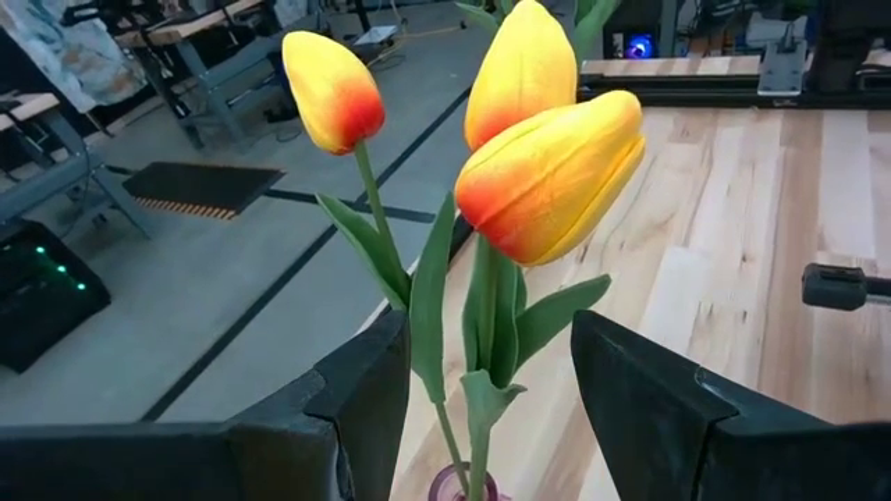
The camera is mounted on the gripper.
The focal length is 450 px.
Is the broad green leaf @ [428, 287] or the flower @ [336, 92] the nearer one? The flower
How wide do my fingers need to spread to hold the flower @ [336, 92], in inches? 1.1 in
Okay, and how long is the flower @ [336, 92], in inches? 1.7 in
